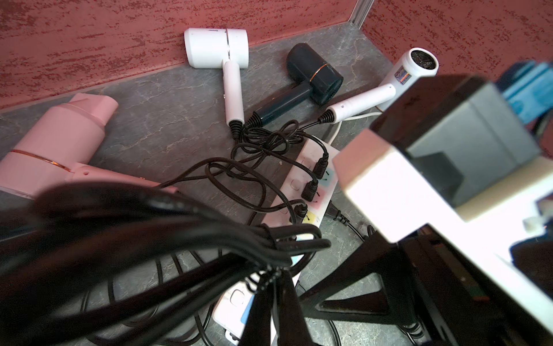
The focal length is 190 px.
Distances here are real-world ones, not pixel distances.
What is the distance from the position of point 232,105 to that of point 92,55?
0.253 m

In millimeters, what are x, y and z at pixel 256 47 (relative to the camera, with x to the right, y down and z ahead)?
(-43, -283, 473)

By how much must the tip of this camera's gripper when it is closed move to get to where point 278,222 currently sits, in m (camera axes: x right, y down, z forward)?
(0.006, 0.019, 0.190)

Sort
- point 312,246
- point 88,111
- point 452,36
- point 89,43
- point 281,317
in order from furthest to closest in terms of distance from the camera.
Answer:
point 452,36 > point 89,43 > point 88,111 > point 312,246 > point 281,317

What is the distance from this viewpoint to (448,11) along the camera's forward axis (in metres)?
0.459

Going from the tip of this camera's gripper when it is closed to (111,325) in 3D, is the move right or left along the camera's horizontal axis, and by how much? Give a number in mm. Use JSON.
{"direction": "left", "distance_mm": 47}

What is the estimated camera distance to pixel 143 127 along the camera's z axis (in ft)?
1.114

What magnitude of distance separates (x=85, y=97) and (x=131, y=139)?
0.078 metres

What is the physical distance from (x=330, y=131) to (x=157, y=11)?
376 millimetres

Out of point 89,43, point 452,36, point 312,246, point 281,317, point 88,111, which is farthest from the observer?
point 452,36

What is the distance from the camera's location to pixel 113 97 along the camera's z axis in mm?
352

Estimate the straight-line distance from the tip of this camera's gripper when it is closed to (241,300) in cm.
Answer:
17.8

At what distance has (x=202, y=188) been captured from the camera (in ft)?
1.035

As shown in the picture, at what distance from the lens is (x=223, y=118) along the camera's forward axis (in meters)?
0.376

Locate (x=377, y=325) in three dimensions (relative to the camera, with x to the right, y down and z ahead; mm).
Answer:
(149, 209, 281)

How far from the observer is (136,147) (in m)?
0.323

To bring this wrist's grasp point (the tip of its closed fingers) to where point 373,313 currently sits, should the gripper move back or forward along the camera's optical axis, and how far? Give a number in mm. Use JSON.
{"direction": "forward", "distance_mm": 39}

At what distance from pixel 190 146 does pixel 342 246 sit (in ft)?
0.997

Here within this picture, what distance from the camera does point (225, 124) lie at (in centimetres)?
37.1

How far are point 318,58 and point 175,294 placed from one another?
43.4 centimetres

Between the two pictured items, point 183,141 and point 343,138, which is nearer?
point 183,141

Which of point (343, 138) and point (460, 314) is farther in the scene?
point (343, 138)

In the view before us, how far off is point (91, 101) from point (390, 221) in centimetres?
39.9

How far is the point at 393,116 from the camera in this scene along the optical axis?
0.219 feet

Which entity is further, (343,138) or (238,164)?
(343,138)

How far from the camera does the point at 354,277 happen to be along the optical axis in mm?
122

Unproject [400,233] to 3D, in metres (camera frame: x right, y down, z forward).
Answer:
(0.040, 0.018, 0.062)
